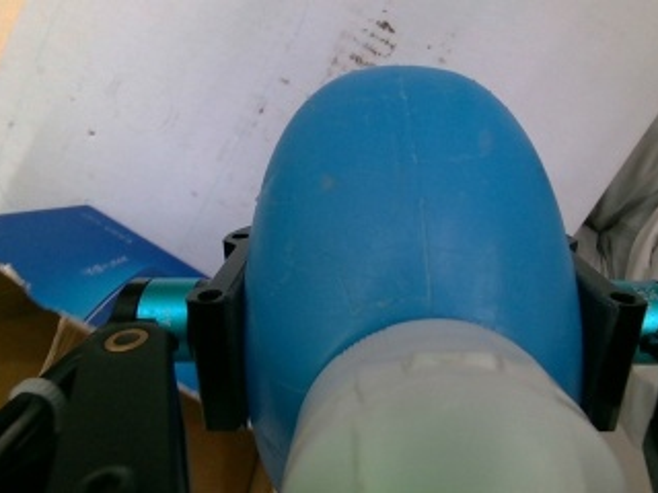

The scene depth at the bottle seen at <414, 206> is 0.077 m.
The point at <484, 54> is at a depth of 0.366 m.
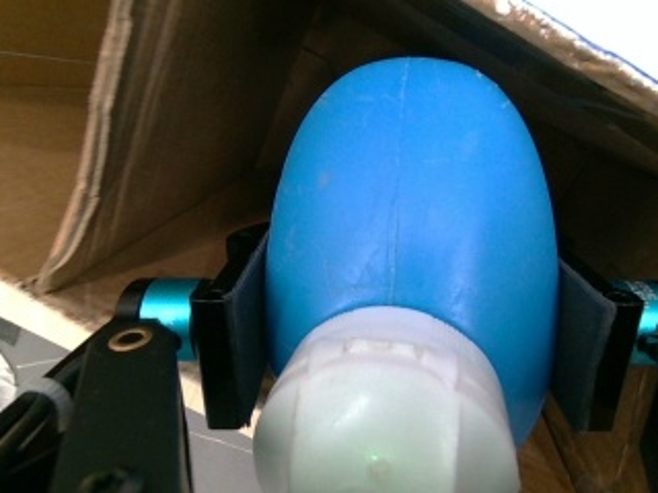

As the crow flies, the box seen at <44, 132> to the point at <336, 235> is 0.140 m.
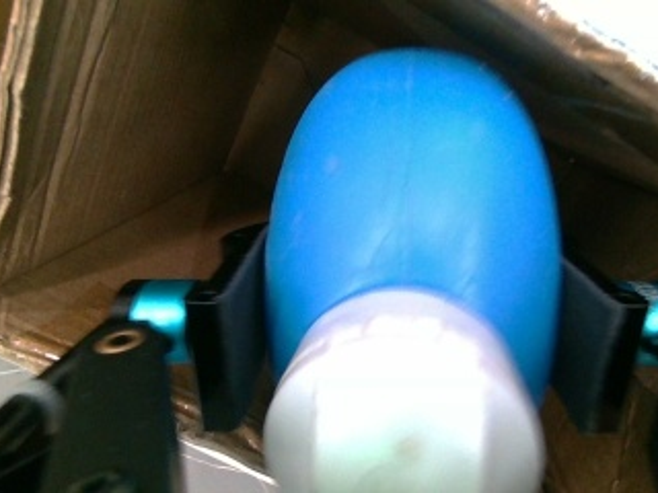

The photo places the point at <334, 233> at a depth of 0.079 m.
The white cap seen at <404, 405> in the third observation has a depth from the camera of 0.054 m.
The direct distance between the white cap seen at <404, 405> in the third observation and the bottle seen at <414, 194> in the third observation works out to 0.038 m.
